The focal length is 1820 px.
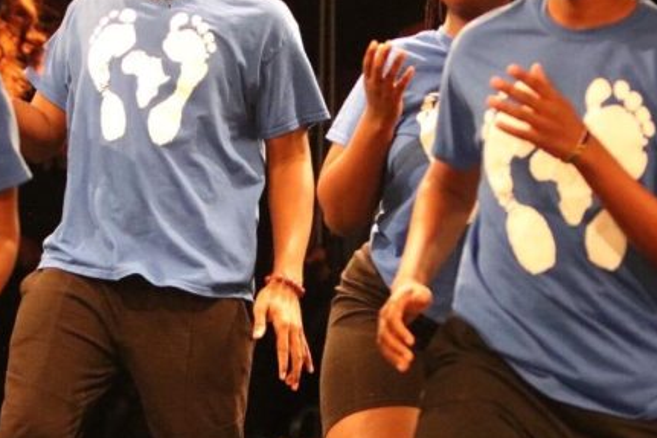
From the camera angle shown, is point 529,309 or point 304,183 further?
point 304,183

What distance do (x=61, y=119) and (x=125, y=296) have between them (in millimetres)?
557

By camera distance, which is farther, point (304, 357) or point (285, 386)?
point (285, 386)

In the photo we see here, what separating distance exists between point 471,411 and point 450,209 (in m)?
0.45

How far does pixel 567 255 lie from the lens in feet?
10.2

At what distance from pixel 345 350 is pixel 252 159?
66 centimetres

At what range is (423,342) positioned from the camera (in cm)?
389

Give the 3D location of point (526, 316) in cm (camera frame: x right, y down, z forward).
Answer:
(34, 16, 312)

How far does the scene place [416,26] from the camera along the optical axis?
6530 mm

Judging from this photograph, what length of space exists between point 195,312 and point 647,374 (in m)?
1.40

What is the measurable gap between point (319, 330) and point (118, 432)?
105 centimetres

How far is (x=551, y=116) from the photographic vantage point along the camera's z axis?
296 centimetres

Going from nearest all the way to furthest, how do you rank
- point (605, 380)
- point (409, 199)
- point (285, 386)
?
point (605, 380), point (409, 199), point (285, 386)

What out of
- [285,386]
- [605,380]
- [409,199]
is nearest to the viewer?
[605,380]

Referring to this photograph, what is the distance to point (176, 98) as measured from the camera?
422 centimetres

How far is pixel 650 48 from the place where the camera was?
10.3ft

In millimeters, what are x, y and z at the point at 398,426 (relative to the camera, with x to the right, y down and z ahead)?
(145, 430, 3820)

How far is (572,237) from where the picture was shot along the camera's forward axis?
3.11 metres

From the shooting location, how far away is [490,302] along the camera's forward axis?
318cm

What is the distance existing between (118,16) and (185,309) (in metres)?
0.72

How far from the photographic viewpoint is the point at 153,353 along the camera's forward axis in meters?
4.19

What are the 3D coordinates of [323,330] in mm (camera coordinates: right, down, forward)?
(-16, 377, 6206)
